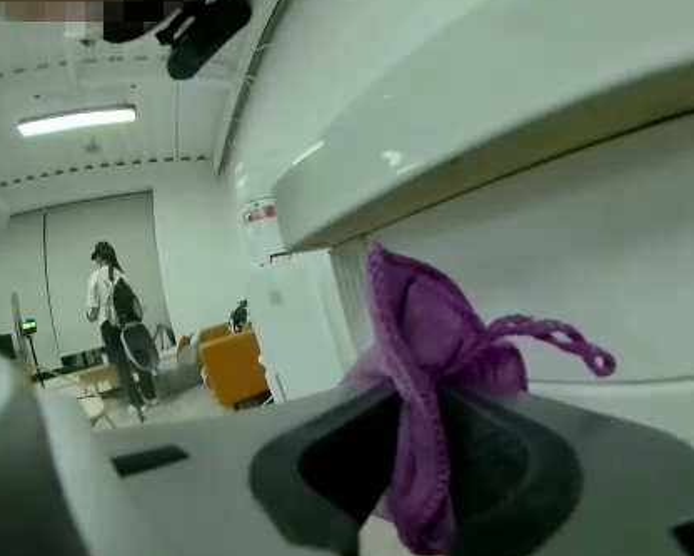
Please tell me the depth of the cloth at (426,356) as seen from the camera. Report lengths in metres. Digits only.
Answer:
0.10
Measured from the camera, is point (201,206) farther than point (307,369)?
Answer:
yep
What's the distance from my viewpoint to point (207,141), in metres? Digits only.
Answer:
2.92
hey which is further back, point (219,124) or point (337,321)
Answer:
point (219,124)
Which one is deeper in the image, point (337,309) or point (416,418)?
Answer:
point (337,309)
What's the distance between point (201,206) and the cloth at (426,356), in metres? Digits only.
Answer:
3.76
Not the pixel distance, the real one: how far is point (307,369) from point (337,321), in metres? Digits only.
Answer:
0.28
